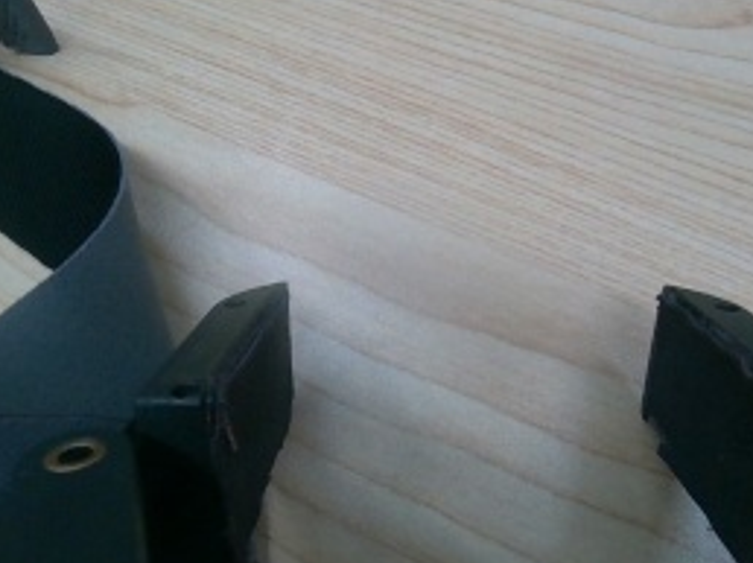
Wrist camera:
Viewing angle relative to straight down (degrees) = 31
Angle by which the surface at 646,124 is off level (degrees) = 0
